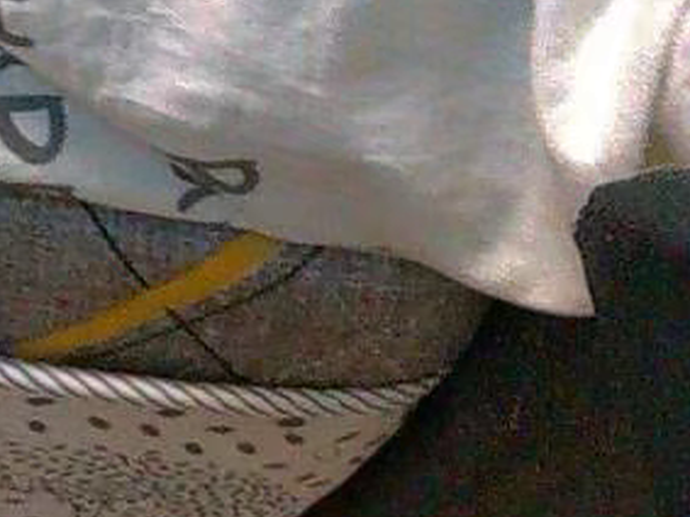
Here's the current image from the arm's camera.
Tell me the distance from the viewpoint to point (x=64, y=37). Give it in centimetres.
approximately 16.1 centimetres

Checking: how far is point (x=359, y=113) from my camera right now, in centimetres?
approximately 16.4 centimetres

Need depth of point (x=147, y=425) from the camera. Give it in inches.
approximately 11.1 inches

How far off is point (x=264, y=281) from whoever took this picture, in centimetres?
approximately 23.3 centimetres

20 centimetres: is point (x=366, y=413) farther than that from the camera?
yes

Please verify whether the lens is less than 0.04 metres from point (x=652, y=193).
no

